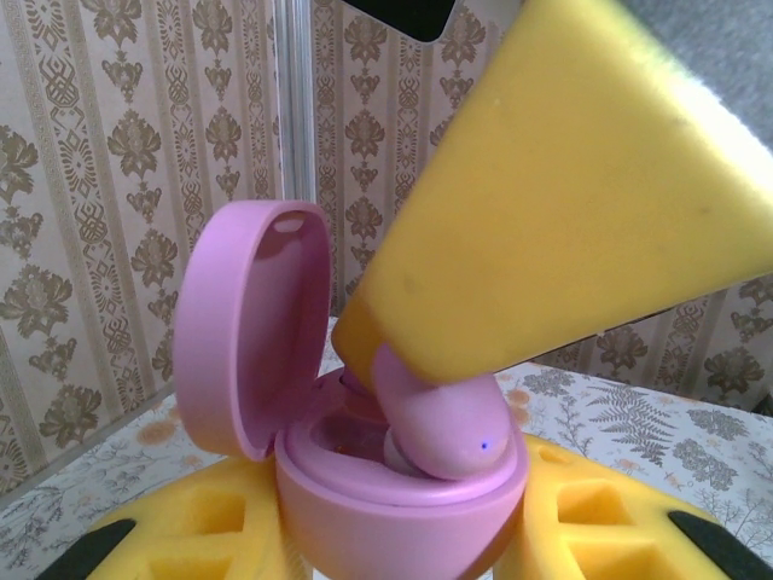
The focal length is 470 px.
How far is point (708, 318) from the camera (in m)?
0.622
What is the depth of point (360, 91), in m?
0.707
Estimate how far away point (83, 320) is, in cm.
50.4
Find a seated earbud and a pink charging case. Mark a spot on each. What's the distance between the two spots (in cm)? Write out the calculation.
Seated earbud: pixel (452, 429), depth: about 5.5 cm
Pink charging case: pixel (254, 307), depth: about 8.0 cm
Offset across the image: about 3.3 cm
Depth offset = 8.0 - 5.5 = 2.5 cm
Total distance = sqrt(offset across the image^2 + depth offset^2) = sqrt(3.3^2 + 2.5^2) = 4.1 cm
